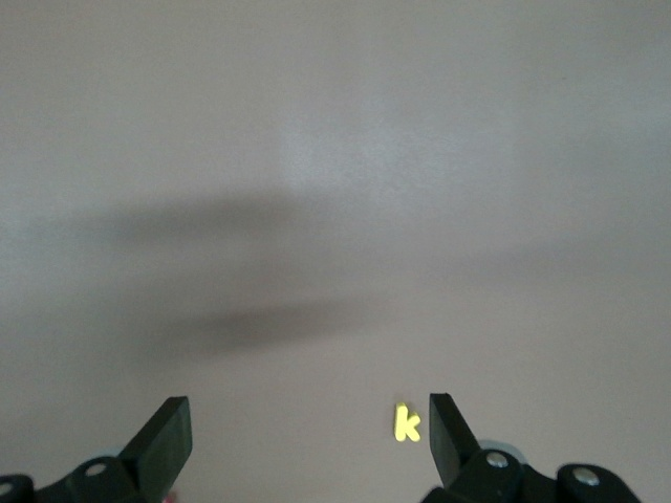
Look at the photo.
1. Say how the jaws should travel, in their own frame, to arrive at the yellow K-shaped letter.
That's 72 mm right, 111 mm down and 177 mm forward.
